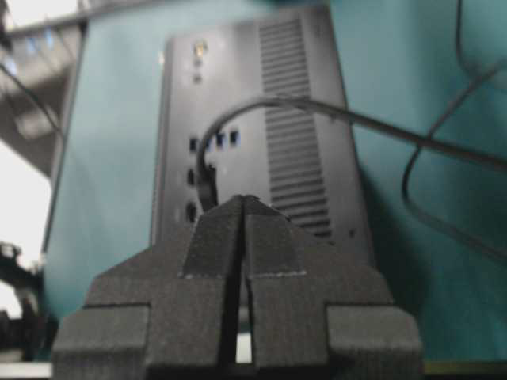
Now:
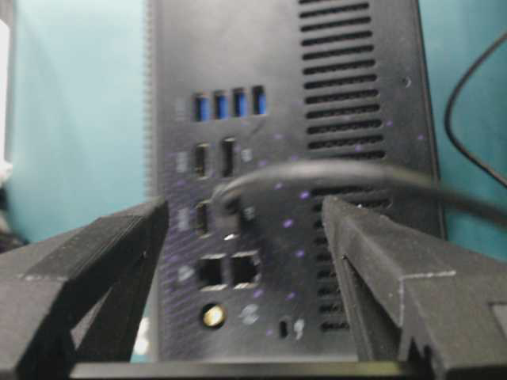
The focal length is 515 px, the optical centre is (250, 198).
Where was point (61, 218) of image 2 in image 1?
hidden
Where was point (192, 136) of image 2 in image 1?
[190, 167]
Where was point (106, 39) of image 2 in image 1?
[140, 167]
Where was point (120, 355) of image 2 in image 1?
on the gripper
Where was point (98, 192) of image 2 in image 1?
hidden
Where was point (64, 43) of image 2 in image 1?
[107, 171]
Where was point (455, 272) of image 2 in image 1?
on the gripper
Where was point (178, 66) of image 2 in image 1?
[184, 125]
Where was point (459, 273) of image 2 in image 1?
on the gripper
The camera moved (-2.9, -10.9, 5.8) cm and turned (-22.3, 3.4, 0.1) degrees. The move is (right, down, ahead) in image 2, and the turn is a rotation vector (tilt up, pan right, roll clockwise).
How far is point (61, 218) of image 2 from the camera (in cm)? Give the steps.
In image 1: hidden, so can't triangulate
Estimated depth: about 44.2 cm
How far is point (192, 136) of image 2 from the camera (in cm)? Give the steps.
In image 1: (190, 167)
Lens distortion: small
Without the rotation = (190, 167) rotated by (22.3, -3.4, -0.1) degrees = (150, -52)
Parallax in y = -52 - 136 = -188 px
Pixels from centre = -52 - 198 = -250 px
Depth = (focal length * move down - pixels from centre * move ahead) / parallax = (515 * (-10.9) - (-250) * 5.8) / (-188) = (-5613.5 - (-1450)) / (-188) = -4163.5 / (-188) = 22.1 cm
